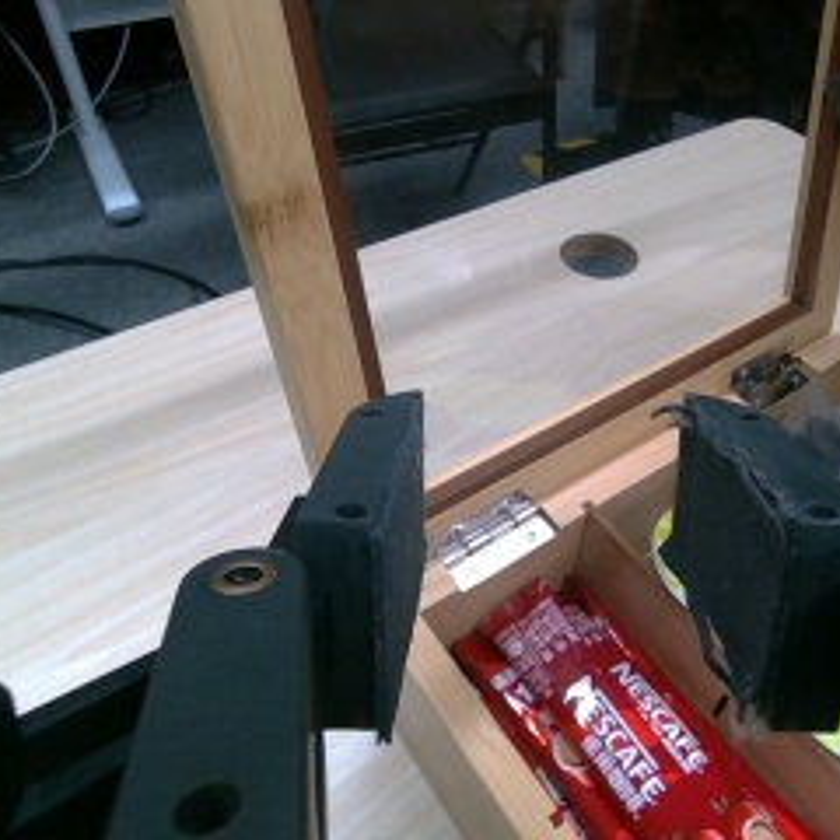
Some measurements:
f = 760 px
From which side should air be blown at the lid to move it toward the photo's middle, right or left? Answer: right
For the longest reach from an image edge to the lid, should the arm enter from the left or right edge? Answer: left
